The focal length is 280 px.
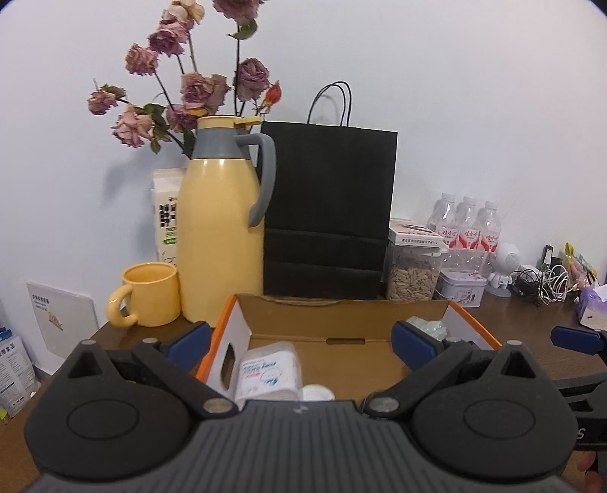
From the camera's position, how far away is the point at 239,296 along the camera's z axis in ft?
1.24

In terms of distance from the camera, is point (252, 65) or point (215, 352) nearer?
point (215, 352)

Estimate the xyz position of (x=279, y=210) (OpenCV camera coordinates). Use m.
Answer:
(-0.042, -0.080, 0.523)

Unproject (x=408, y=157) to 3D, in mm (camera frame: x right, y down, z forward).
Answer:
(241, -216, 583)

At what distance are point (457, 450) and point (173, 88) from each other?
74.6 centimetres

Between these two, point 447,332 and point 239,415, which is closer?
point 239,415

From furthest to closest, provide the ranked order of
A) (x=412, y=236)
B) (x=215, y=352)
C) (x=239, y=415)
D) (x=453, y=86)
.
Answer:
(x=453, y=86) > (x=412, y=236) > (x=215, y=352) > (x=239, y=415)

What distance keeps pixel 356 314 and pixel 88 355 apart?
0.36 metres

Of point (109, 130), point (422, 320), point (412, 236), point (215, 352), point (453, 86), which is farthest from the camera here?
point (109, 130)

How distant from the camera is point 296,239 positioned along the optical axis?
532 mm

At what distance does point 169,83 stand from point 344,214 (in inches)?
20.61

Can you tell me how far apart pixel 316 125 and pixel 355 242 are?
229 mm

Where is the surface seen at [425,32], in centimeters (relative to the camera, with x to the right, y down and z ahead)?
(30.0, -53.6, 47.9)

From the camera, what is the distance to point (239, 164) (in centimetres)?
37.9

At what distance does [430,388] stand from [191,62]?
736mm

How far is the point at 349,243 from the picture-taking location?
527 mm

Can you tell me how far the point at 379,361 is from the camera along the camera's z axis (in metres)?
0.36

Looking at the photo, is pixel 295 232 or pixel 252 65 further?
pixel 295 232

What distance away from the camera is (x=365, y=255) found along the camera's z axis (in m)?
0.53

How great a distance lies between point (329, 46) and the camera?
511 millimetres

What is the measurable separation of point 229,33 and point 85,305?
90.6cm

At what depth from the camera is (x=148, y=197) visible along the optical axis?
0.63m

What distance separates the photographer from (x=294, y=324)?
0.40 metres
